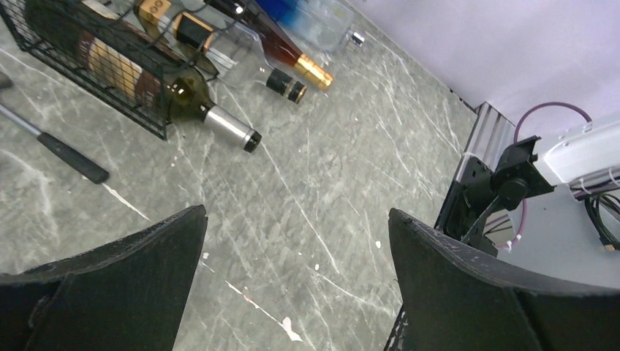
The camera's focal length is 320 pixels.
With 30 cm more along my pointing direction, would I still be short of the hammer? Answer in JSON.
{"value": false}

With 30 cm more along my pointing direction, would I still be short of the dark bottle at pixel [181, 99]? Answer in JSON.
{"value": false}

What side-to-side motion aligns the claw with the dark bottle at pixel [181, 99]? Report lengths in cm. Answer in JSON. Use signs: + is left.
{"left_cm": 14.5}

Tell me whether the hammer sits left of the fingers. Answer in JSON.
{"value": true}

